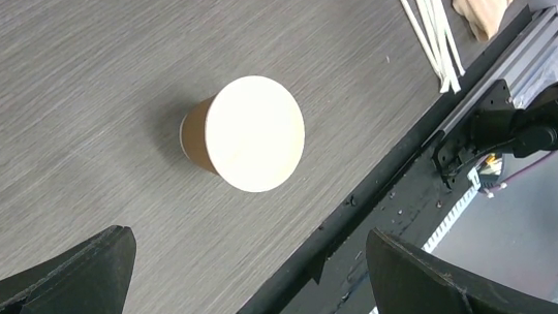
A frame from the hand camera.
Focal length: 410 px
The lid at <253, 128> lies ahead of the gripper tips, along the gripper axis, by 14.9 centimeters.
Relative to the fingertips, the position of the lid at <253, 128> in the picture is higher.
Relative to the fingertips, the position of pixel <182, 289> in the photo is lower.
